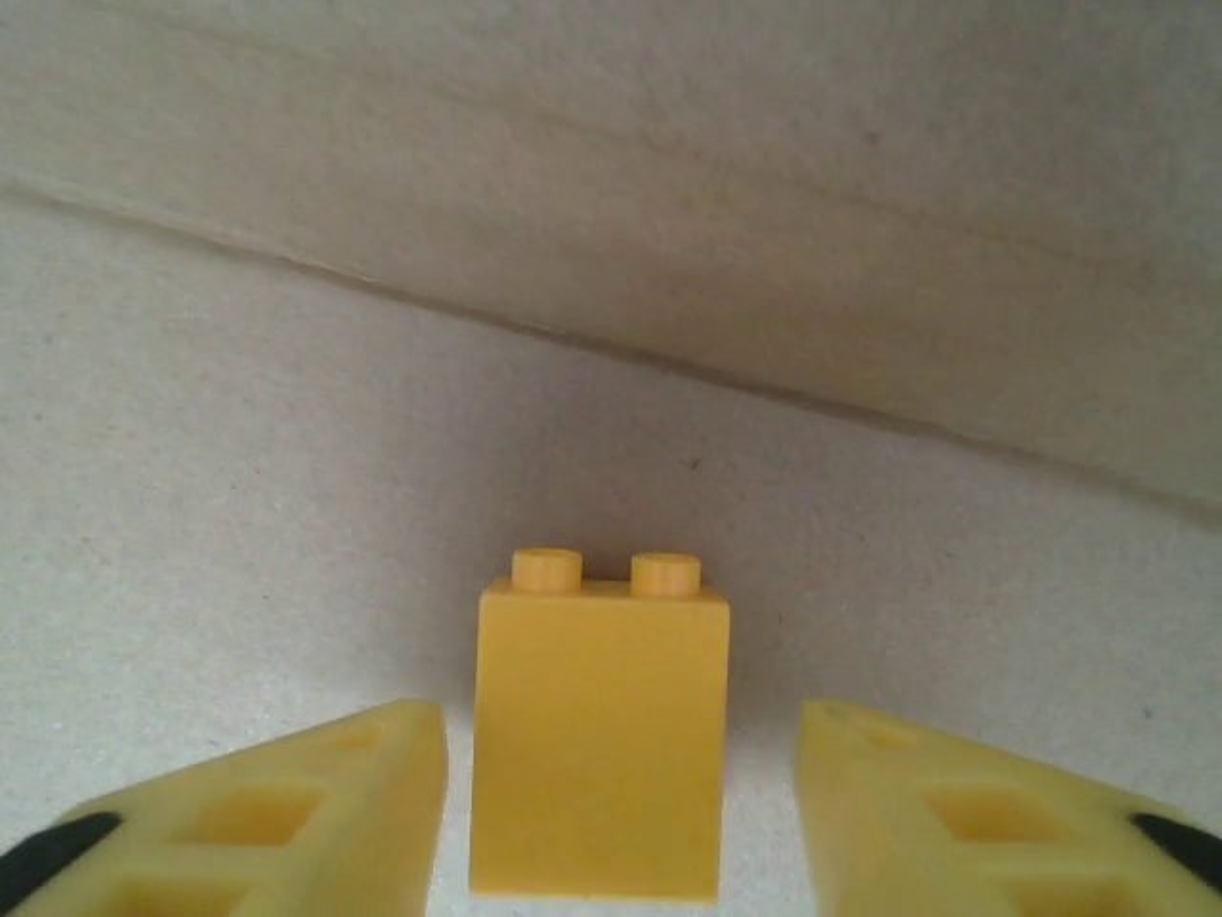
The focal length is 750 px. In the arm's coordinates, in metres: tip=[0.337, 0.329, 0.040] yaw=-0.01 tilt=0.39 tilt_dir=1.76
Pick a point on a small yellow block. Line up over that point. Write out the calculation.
Small yellow block: at (600, 688)
Where the gripper would land: (621, 733)
Offset right in the image ≈ -0.003 m
Offset up in the image ≈ 0.007 m
Image right, in the arm's axes = (cos(yaw), sin(yaw)) = (cos(-0.01), sin(-0.01)) = (1.000, -0.010)
Image up, in the arm's axes = (-sin(yaw), cos(yaw)) = (0.010, 1.000)
Move = offset right × image right + offset up × image up = -0.003 × (1.000, -0.010) + 0.007 × (0.010, 1.000) = (-0.003, 0.007) m
Target = tip + move = (0.337, 0.329) + (-0.003, 0.007) = (0.334, 0.336) m
Length of the move = √((-0.003)² + 0.007²) = 0.008 m
Lined up before the move (within 0.02 m)? 0.008 < 0.02, so yes
